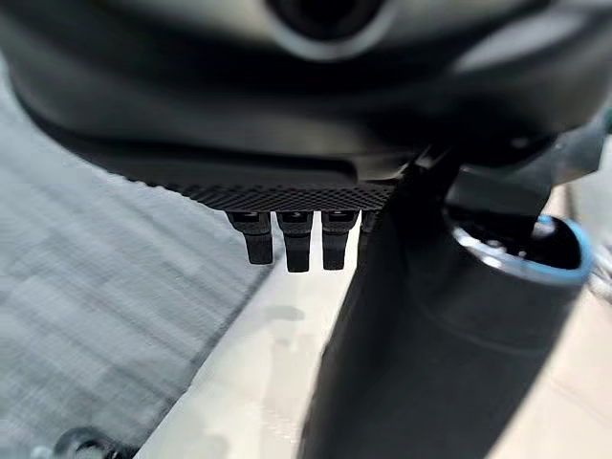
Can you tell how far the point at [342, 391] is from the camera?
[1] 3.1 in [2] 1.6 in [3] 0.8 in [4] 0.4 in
1

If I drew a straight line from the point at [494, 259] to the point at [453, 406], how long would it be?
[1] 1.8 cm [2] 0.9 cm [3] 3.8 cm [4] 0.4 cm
3

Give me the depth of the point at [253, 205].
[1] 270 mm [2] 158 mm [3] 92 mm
3

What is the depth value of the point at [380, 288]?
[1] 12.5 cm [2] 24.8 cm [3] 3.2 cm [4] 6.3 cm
4

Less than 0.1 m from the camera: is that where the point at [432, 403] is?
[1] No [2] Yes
2

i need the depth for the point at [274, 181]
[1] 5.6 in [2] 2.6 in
2

